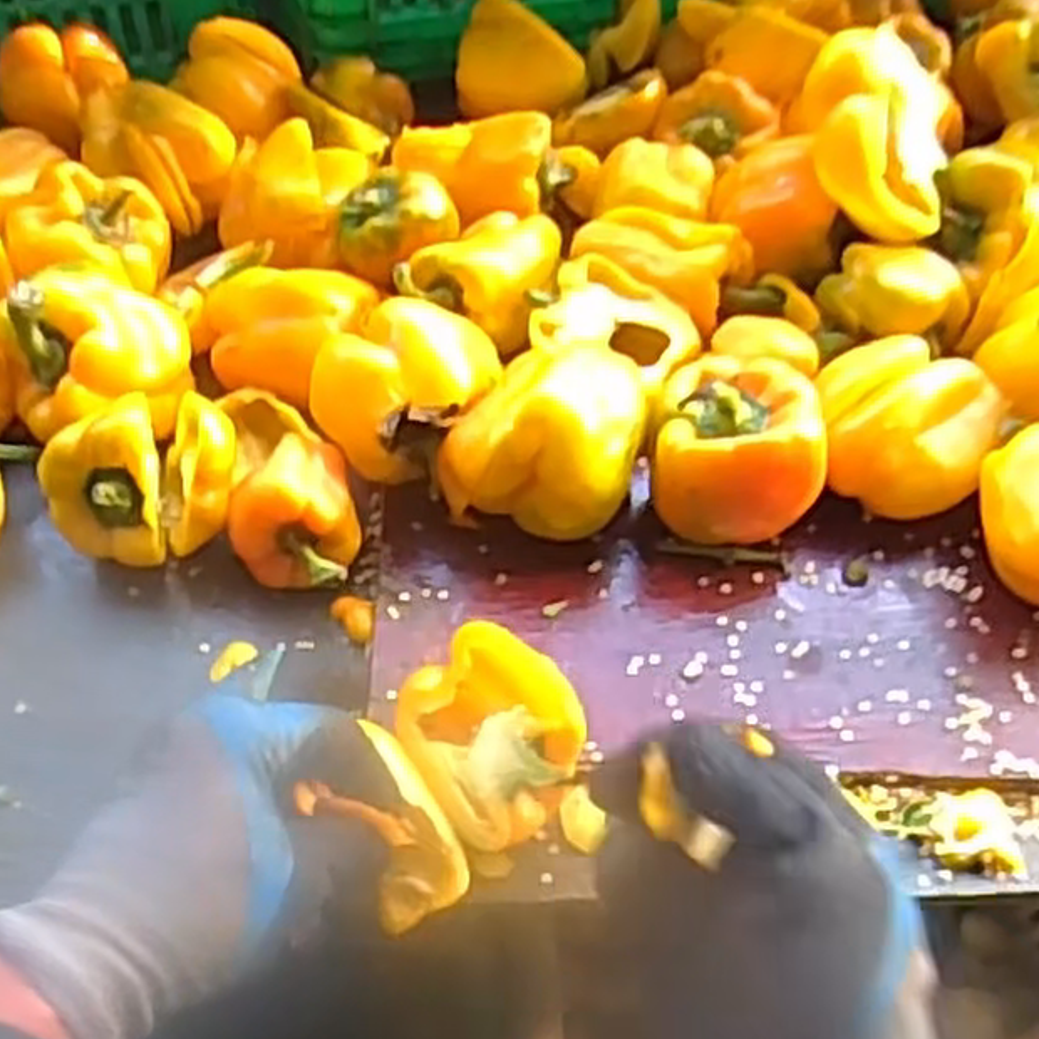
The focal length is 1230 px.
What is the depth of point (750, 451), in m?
0.531
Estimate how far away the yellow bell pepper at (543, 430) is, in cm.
56.3
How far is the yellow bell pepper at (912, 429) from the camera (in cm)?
58.8
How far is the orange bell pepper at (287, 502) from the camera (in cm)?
56.2
